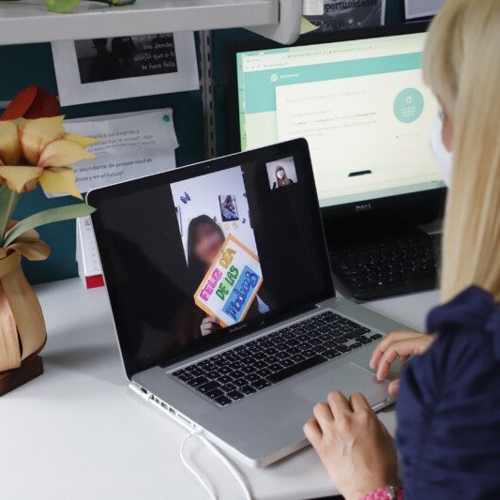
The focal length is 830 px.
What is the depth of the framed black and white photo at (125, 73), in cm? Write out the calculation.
Opposite edges: (55, 74), (196, 58)
True span ≈ 21.7 cm
Apparent span = √((196 − 55)² + (74 − 58)²) = 142 px
Depth = focal length × true span ÷ apparent span = 830 × 21.7 ÷ 142 = 126.8 cm
